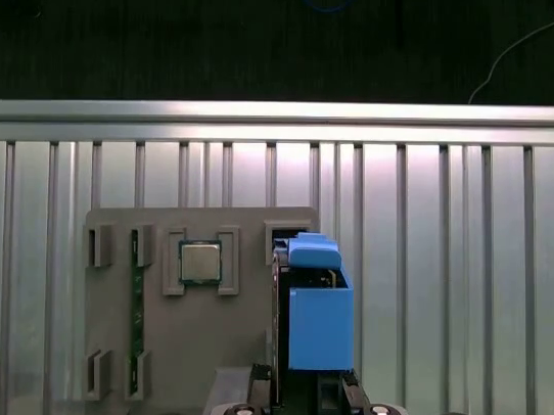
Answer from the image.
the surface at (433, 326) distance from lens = 36.3 cm
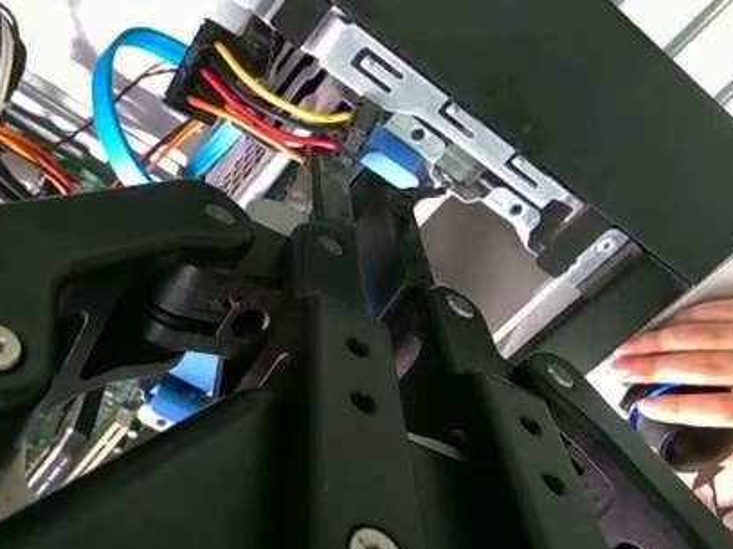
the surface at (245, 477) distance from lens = 7.4 cm
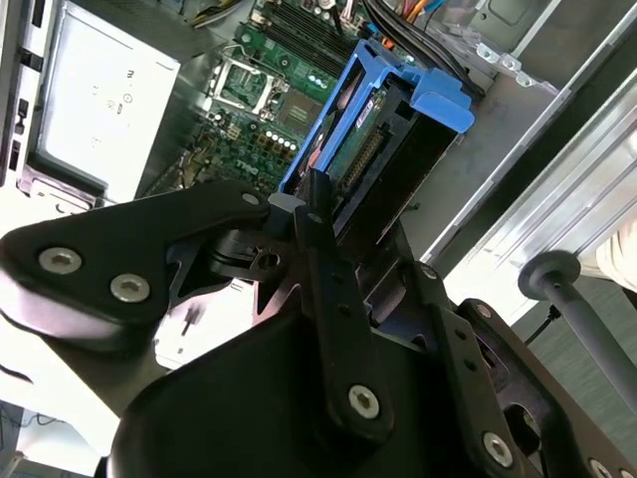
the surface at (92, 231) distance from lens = 7.6 cm
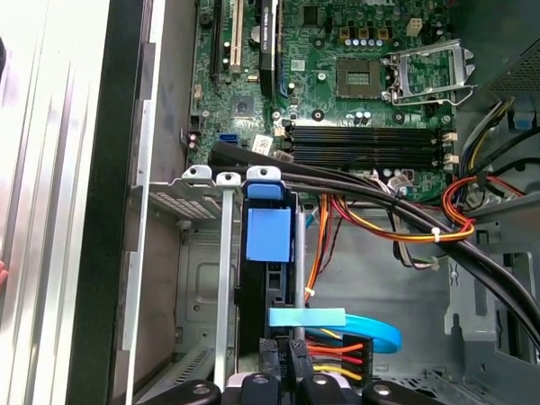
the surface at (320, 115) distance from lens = 33.4 cm
